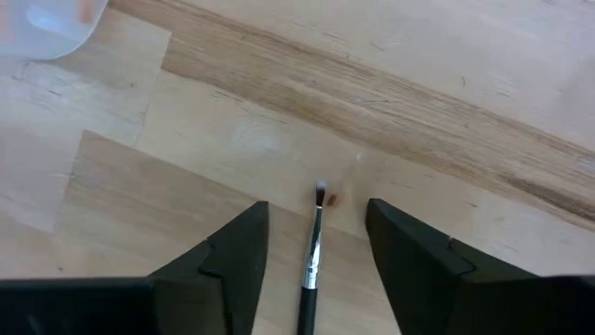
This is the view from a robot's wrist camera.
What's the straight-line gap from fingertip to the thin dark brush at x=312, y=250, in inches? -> 0.6 inches
